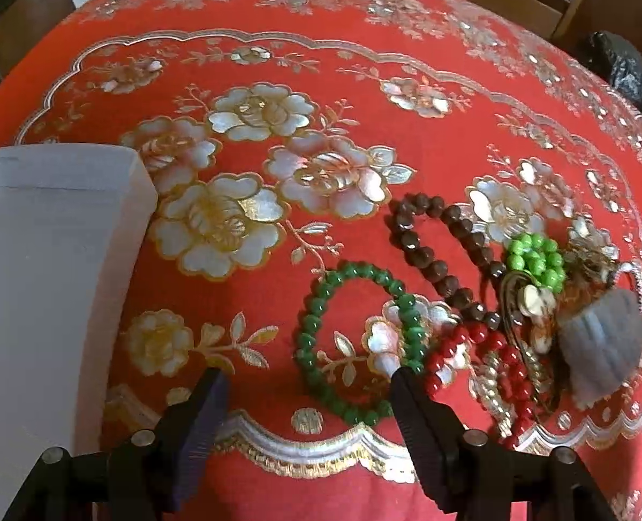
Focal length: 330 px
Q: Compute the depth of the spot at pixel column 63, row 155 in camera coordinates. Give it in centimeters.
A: Roughly 11.3 centimeters.
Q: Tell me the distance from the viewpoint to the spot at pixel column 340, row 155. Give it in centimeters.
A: It's roughly 17.1 centimeters from the lens.
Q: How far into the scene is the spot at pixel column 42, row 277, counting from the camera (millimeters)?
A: Around 118 millimeters.
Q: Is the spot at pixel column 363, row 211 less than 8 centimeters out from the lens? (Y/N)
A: N
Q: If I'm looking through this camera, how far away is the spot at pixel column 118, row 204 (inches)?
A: About 4.2 inches.
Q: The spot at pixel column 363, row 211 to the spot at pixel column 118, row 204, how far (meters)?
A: Close to 0.110 meters.
